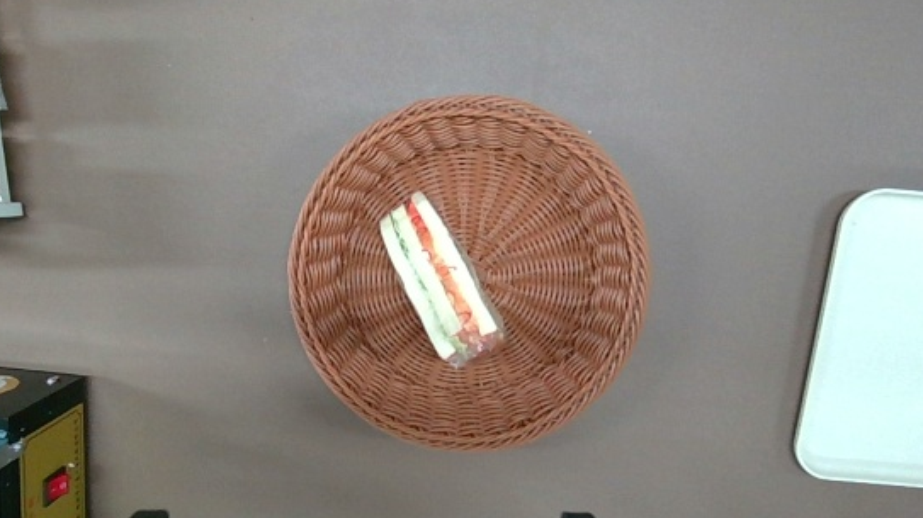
For my lab report, what is the width of the basket located at (541, 209)? Tell me briefly.
Probably around 28.9 cm.
